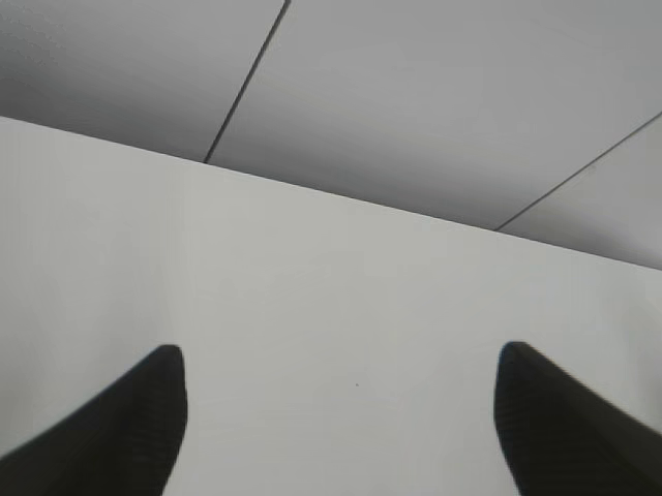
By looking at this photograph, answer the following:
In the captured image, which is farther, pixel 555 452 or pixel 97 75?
pixel 97 75

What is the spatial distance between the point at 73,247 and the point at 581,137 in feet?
1.56

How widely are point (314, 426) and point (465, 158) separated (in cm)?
32.2

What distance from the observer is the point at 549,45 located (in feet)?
1.42

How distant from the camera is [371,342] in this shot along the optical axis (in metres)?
0.41

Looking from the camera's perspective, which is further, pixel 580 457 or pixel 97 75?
pixel 97 75

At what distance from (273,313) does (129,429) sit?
0.968 feet

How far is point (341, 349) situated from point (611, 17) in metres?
0.34

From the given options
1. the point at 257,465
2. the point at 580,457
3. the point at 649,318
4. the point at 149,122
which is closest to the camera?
the point at 580,457

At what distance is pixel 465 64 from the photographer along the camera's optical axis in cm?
44.1

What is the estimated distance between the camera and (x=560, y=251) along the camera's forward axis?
626mm

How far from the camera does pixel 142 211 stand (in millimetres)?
374

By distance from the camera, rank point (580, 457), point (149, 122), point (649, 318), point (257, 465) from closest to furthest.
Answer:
point (580, 457)
point (257, 465)
point (149, 122)
point (649, 318)

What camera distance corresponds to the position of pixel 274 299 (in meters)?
0.39

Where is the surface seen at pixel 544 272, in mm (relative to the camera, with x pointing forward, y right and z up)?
(587, 245, -47)

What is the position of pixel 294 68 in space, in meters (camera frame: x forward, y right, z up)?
(0.431, -0.031, 0.137)

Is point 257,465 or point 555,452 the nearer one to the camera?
point 555,452

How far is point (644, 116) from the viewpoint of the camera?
50.4cm

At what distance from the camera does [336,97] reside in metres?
0.46

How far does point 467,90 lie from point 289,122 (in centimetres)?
16.5

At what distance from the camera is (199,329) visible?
34.6 centimetres

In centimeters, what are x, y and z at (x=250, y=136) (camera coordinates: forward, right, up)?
(48.9, -7.7, 9.1)

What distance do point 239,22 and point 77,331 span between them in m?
0.25
